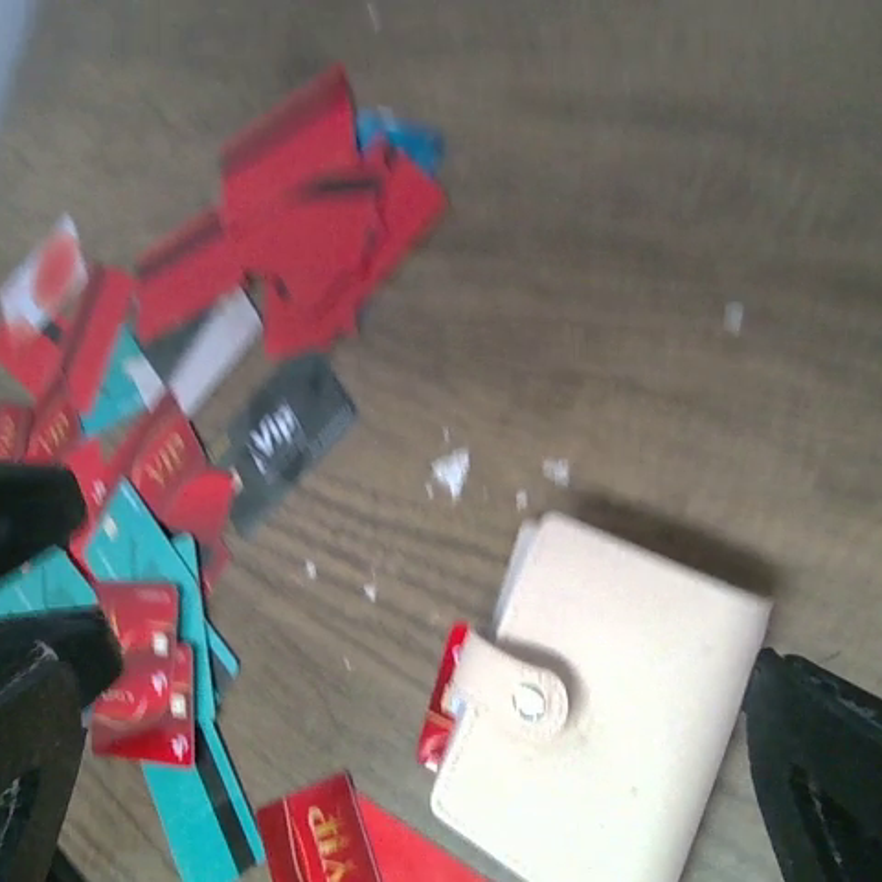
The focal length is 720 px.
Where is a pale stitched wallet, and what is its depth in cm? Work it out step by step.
Pixel: (598, 702)
Endpoints: (459, 666), (721, 762)
Size in pixels = √((721 − 459)² + (762 − 666)²) = 279 px
True size ≈ 8.1 cm
Depth = focal length × true size / size in pixels = 720 × 8.1 / 279 = 20.9 cm
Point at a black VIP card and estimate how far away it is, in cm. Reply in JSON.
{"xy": [296, 418], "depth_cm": 32.4}
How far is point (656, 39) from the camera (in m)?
0.256
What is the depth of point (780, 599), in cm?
20.5
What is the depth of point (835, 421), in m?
0.205
